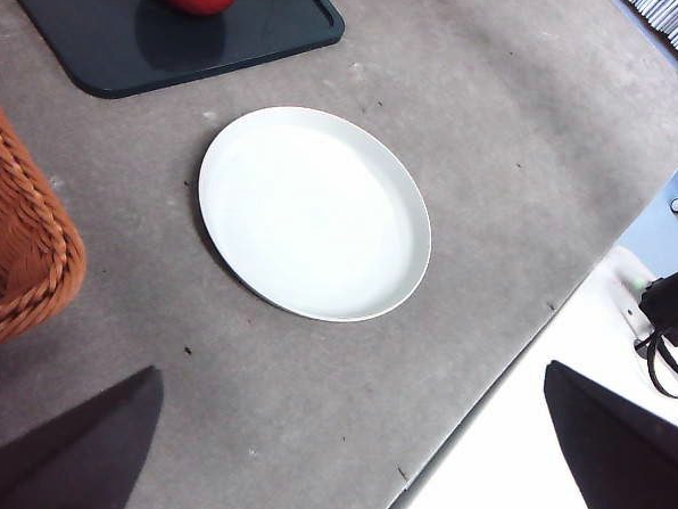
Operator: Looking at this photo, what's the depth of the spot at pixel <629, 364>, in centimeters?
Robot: Approximately 48.0 centimeters
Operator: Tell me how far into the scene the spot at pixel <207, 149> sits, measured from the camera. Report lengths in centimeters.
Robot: Approximately 39.8 centimeters
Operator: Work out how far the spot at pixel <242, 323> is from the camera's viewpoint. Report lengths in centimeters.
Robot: Approximately 34.5 centimeters
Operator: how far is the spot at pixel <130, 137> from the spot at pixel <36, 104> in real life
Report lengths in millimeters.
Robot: Approximately 61 millimeters
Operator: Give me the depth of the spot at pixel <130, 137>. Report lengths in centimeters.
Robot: Approximately 37.5 centimeters
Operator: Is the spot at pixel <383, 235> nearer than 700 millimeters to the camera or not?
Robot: Yes
